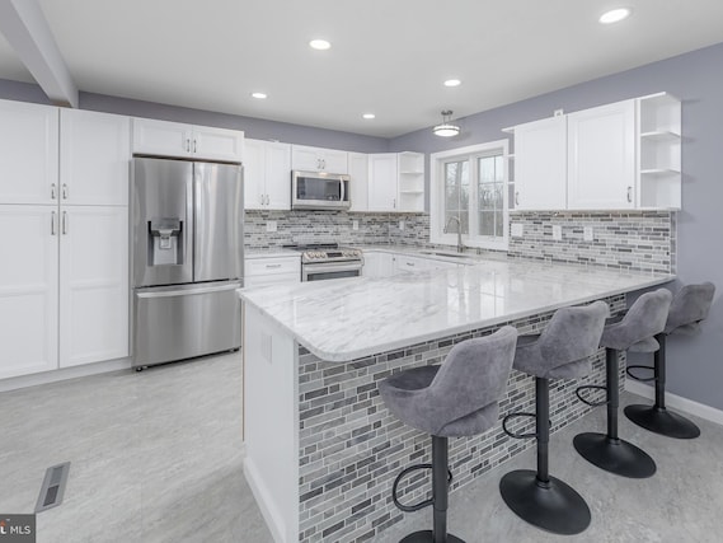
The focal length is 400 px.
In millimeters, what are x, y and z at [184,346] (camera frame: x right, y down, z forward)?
(-1596, 676, 3601)

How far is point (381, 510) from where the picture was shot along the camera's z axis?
1715mm

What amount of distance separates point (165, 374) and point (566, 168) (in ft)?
12.0

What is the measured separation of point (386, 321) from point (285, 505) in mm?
835

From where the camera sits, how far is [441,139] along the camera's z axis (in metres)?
4.84

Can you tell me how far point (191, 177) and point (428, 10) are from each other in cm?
234

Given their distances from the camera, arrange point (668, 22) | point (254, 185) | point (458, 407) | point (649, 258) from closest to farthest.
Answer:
point (458, 407) < point (668, 22) < point (649, 258) < point (254, 185)

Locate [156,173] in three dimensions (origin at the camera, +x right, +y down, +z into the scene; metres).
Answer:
(-1.73, -0.83, 3.37)

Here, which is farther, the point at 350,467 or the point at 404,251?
the point at 404,251

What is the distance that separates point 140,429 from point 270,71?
9.00ft

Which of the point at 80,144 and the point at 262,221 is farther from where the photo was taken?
the point at 262,221

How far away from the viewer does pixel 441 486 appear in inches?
57.5

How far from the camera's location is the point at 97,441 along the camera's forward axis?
235cm

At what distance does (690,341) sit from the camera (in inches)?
112

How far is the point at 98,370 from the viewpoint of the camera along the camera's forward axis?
3.43 m

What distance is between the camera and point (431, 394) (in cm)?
131

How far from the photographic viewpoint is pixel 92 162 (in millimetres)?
3240

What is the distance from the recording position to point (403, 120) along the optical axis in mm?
4689

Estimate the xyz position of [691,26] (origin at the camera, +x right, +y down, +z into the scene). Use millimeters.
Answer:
(1960, -1457, 2424)

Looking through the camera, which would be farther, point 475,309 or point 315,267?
point 315,267

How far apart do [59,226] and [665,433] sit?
178 inches

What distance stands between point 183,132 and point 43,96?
1.21 metres

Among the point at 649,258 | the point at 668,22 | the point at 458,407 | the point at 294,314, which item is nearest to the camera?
the point at 458,407
